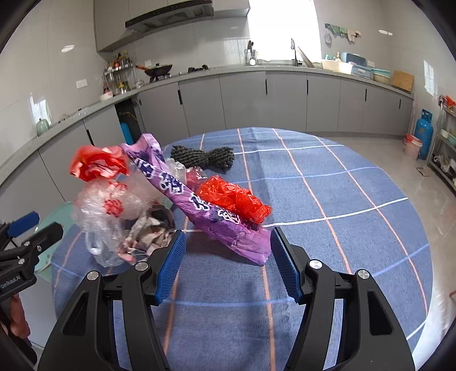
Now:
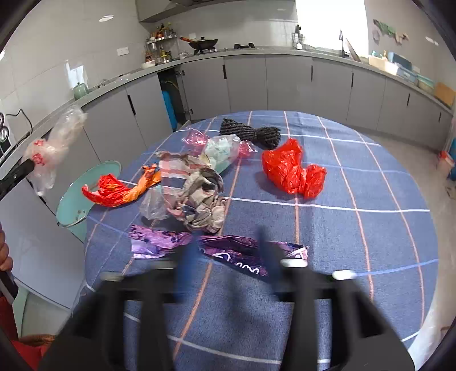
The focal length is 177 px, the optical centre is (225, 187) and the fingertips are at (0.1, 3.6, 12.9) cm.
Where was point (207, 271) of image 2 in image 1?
[170, 312]
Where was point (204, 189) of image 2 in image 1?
[154, 229]
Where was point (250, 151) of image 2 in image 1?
[199, 178]
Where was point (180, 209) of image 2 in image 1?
[131, 253]
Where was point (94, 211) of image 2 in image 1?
[56, 256]
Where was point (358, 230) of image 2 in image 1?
[332, 240]
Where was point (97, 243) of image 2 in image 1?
[62, 289]
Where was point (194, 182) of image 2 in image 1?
[141, 228]
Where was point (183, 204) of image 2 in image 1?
[133, 249]
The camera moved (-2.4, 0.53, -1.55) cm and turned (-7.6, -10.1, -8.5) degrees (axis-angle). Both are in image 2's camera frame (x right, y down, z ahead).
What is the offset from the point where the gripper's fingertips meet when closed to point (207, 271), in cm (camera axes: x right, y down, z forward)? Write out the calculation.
In image 1: (170, 312)
Lens distortion: too large to triangulate
Depth by eye ≈ 16.6 cm
Right of the camera ≈ -1.9 cm
Down from the camera ≈ 8.6 cm
Offset = (right, down, depth) - fingertips = (-1.9, 8.6, 16.6) - (0.1, 3.6, 12.9) = (-2.0, 5.0, 3.7) cm
Would closing now pinch that exact spot? no
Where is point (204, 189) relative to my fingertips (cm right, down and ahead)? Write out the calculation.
In image 1: (154, 229)
Lens distortion: too large to triangulate
Depth by eye ≈ 20.8 cm
Right of the camera = (x - centre x) · depth / focal length = (204 - 225) · 20.8 / 177 = -2.5 cm
Down from the camera = (y - centre y) · depth / focal length = (189 - 187) · 20.8 / 177 = 0.2 cm
Offset = (right, down, depth) - fingertips = (-2.5, 0.2, 20.8) - (0.1, 3.6, 12.9) = (-2.6, -3.4, 7.9) cm
Would closing now pinch that exact spot? no
